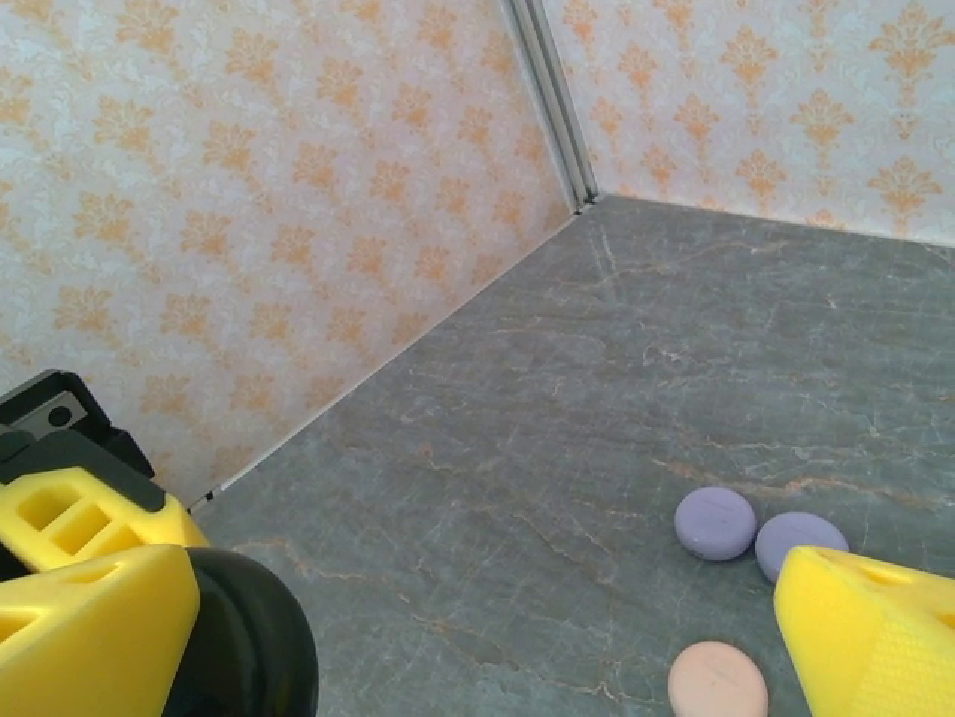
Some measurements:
How far must the arm move sideways so the gripper is aligned with the lilac round case at (714, 519)?
Answer:
Right by 14.7 cm.
How far does the hand have to reach forward to get level with the lilac round case at (714, 519)?
Answer:
Approximately 21.9 cm.
